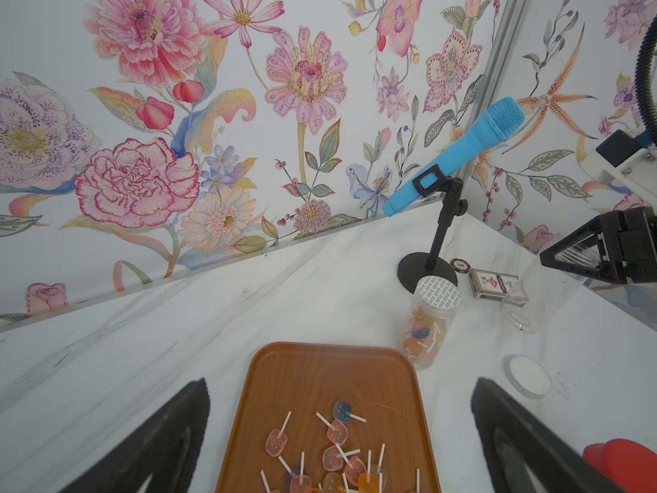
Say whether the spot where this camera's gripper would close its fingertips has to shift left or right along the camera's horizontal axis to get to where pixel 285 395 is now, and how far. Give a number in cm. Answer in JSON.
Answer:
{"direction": "left", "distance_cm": 5.8}

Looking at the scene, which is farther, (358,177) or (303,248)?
(358,177)

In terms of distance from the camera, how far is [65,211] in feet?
1.310

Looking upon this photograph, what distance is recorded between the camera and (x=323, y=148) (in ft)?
1.794

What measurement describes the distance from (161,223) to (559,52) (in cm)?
83.6

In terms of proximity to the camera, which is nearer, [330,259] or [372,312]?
[372,312]

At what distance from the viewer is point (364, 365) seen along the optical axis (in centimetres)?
38.4

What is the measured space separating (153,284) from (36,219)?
16.8 centimetres

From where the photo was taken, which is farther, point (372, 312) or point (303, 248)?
point (303, 248)

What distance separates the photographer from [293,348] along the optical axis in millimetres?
395

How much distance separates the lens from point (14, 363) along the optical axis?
0.374 m

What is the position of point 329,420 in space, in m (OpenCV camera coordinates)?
(0.002, 0.193, 0.332)

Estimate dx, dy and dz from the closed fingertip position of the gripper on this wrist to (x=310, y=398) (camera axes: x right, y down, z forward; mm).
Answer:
(-27, 129, 253)

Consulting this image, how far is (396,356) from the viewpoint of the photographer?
0.390 m

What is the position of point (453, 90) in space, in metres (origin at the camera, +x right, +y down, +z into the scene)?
(0.301, -0.351, 0.641)

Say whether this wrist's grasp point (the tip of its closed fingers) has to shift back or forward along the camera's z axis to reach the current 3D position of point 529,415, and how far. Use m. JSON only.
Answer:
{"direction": "back", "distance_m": 0.022}

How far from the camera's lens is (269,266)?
0.529 m

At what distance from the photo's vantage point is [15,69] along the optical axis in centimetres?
31.1

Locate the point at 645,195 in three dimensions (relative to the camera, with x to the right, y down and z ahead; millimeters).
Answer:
(306, -46, 250)

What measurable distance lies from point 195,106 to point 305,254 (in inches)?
11.65

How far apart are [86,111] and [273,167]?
256 millimetres

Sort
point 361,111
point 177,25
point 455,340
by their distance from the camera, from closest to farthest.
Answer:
point 177,25
point 455,340
point 361,111

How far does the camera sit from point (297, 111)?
483mm

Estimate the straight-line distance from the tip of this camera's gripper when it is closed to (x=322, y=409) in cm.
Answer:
28.1

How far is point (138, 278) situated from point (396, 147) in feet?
1.904

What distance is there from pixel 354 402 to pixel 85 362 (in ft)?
1.156

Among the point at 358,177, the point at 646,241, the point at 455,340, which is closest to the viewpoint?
the point at 646,241
